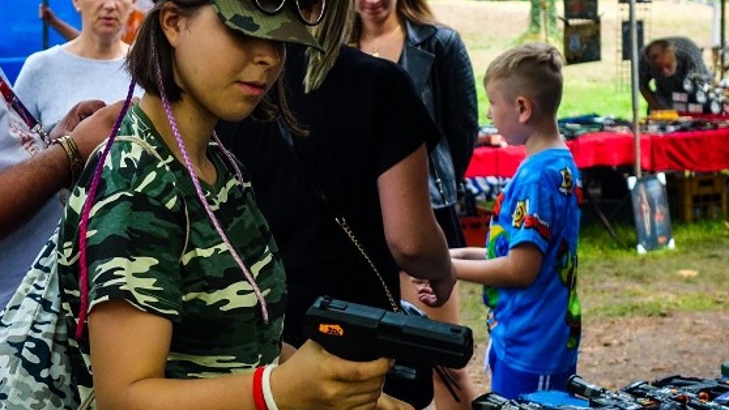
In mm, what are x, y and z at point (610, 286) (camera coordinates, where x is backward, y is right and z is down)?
(-9018, 1705, 565)

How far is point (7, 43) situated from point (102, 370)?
11033 mm

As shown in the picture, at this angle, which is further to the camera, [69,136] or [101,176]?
[69,136]

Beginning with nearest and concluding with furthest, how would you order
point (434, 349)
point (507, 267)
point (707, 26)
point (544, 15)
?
point (434, 349), point (507, 267), point (544, 15), point (707, 26)

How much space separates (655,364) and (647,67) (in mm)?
5632

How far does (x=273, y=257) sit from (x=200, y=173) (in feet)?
0.65

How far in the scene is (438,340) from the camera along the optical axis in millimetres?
1698

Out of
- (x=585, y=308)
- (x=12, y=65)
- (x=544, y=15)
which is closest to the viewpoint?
(x=585, y=308)

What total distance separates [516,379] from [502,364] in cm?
8

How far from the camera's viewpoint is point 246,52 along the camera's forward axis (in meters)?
1.91

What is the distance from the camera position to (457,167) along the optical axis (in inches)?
208

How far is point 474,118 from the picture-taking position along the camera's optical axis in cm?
522

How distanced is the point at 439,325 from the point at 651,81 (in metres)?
11.0

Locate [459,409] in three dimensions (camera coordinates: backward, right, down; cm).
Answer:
(-446, 33, 70)

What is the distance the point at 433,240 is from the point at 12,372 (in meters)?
1.39

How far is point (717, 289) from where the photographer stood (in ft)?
29.3

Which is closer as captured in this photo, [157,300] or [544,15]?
[157,300]

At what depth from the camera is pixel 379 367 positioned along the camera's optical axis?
5.57ft

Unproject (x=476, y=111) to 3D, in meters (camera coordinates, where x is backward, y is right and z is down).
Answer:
(-5.23, 0.45, -0.38)

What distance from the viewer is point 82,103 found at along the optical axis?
2.67 m

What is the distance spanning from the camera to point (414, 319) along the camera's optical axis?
5.64 ft

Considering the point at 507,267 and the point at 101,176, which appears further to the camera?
the point at 507,267

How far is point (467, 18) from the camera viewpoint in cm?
2912
